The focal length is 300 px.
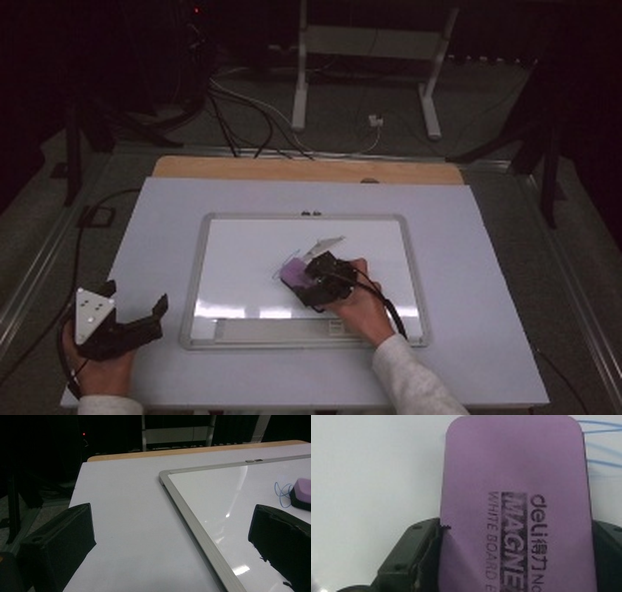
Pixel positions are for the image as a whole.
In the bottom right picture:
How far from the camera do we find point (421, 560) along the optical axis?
0.075 metres

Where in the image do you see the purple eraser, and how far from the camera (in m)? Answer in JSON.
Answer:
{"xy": [516, 563], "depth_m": 0.083}

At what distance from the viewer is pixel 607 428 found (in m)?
0.143

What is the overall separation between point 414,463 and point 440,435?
0.019 meters

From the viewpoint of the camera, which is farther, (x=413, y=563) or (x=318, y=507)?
(x=318, y=507)

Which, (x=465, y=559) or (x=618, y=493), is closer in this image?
(x=465, y=559)

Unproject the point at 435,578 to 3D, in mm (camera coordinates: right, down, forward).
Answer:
(-8, 21, 82)

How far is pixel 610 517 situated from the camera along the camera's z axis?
0.413 ft

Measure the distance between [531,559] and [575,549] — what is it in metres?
0.013

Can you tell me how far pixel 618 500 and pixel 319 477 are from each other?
0.440ft

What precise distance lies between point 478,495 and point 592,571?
0.039 meters

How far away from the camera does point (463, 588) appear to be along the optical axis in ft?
0.271

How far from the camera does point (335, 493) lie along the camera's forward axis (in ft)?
0.455

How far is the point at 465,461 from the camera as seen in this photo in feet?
0.314

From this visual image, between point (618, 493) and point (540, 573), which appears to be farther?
point (618, 493)

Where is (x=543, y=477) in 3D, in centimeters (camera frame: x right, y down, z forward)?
(2.3, -0.8, 9.1)

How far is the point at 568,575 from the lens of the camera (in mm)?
80

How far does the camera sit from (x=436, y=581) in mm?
82
